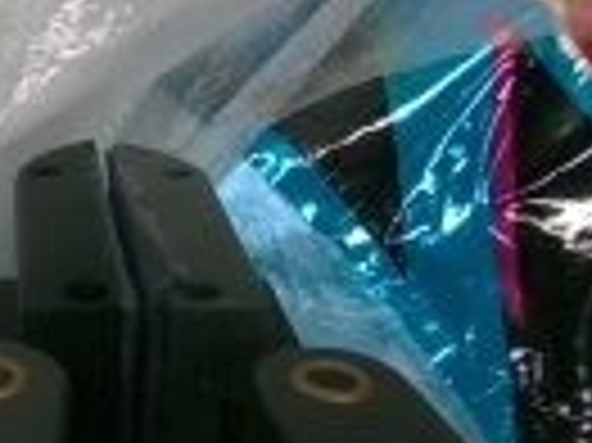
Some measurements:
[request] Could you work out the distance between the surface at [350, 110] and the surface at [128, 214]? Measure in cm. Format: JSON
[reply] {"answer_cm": 4.5}
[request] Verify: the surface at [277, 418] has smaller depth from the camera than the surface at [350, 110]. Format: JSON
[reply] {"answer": true}
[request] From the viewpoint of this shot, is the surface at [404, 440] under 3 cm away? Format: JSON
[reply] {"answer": false}
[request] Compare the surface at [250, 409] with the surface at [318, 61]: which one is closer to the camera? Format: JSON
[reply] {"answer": "surface at [250, 409]"}
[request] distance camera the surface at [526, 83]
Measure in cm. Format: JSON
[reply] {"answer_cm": 13.4}
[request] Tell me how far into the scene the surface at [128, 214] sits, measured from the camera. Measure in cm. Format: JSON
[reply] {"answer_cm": 10.1}
